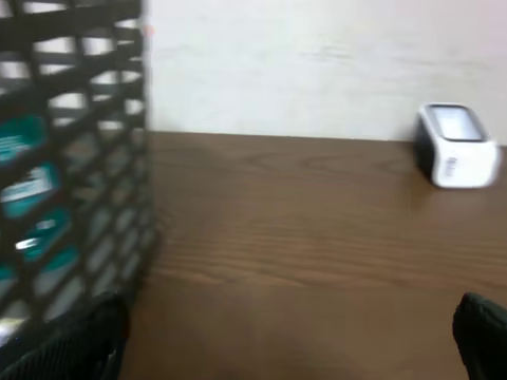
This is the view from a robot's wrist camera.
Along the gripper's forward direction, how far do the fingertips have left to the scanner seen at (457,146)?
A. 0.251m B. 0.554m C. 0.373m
C
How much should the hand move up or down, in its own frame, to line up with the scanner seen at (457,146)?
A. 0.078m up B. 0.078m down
B
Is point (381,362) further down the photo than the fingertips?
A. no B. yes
B
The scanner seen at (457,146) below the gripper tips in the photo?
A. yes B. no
B
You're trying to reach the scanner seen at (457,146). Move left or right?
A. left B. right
B
